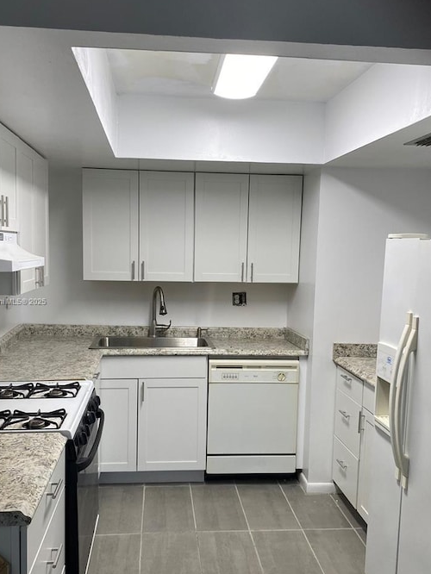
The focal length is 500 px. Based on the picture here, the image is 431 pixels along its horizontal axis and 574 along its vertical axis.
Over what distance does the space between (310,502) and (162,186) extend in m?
2.41

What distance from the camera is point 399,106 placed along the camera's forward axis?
90.0 inches

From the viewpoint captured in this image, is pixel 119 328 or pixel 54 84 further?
pixel 119 328

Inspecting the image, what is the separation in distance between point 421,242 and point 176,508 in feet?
7.29

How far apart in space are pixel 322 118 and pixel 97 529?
2.89 metres

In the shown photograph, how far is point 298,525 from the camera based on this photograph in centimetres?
297

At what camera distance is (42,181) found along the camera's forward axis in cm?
323

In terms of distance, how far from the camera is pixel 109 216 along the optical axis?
141 inches

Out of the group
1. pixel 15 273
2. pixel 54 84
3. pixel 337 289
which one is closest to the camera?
pixel 54 84

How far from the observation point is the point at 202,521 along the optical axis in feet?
9.75

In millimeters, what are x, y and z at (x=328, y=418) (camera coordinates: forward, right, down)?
(3438, 786, 913)

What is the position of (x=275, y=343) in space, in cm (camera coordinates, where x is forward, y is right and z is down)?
(386, 47, 44)

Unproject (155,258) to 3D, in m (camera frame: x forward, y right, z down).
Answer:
(3.66, -0.44, -0.20)

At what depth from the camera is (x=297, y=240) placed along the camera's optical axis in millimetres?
3741

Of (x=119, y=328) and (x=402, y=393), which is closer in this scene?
(x=402, y=393)

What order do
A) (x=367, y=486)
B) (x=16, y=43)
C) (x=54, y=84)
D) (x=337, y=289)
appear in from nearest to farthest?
1. (x=16, y=43)
2. (x=54, y=84)
3. (x=367, y=486)
4. (x=337, y=289)

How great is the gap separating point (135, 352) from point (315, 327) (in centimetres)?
124

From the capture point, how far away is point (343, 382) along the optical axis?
10.7 feet

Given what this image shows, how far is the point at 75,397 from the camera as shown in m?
2.32

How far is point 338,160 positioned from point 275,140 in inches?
17.2

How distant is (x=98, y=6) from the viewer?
1.29m

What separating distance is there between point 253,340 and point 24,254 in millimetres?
2078

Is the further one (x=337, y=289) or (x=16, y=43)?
(x=337, y=289)
